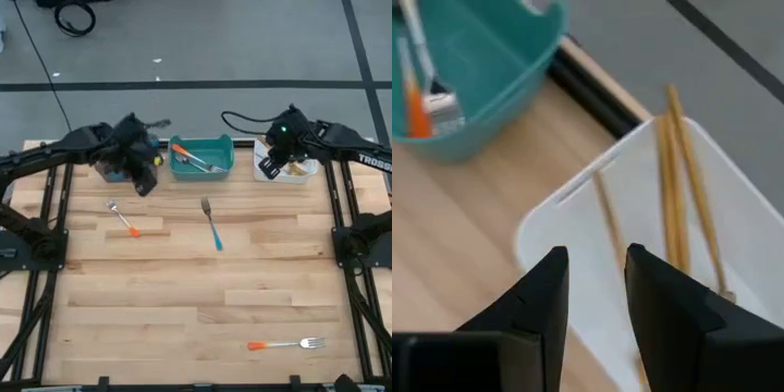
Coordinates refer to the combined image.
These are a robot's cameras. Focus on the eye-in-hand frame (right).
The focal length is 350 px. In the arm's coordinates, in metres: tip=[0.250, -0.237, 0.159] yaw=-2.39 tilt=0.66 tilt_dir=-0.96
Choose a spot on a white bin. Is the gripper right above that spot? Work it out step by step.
White bin: at (582, 218)
Spot straight below the gripper: (557, 285)
Gap right in the picture ≈ 0.018 m
Gap up in the picture ≈ 0.050 m
Picture right, in the arm's axes = (cos(yaw), sin(yaw)) = (cos(-2.39), sin(-2.39)) = (-0.731, -0.683)
Picture up, in the arm's axes = (-sin(yaw), cos(yaw)) = (0.683, -0.731)
Move = gap right × picture right + gap up × picture up = 0.018 × (-0.731, -0.683) + 0.050 × (0.683, -0.731) = (0.021, -0.049) m
Goal = tip + move = (0.250, -0.237) + (0.021, -0.049) = (0.271, -0.286) m
Length of the move = √(0.021² + (-0.049)²) = 0.053 m
Lined up (within 0.02 m)? 0.053 ≥ 0.02, so no
